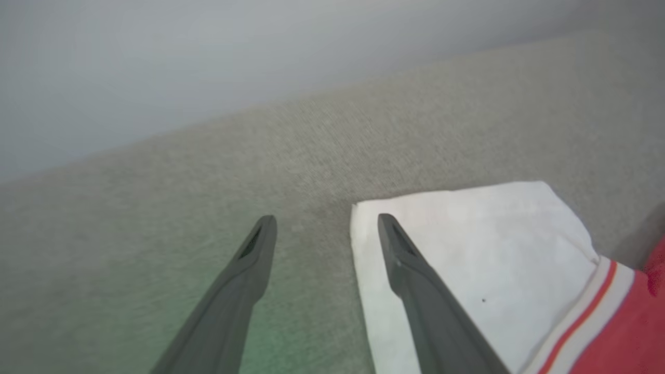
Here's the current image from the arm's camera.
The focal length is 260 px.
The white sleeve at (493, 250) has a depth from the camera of 16.4 cm.
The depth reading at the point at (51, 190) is 16.9 cm.
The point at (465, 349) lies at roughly 5.6 cm from the camera.
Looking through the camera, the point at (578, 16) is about 40.7 cm away.
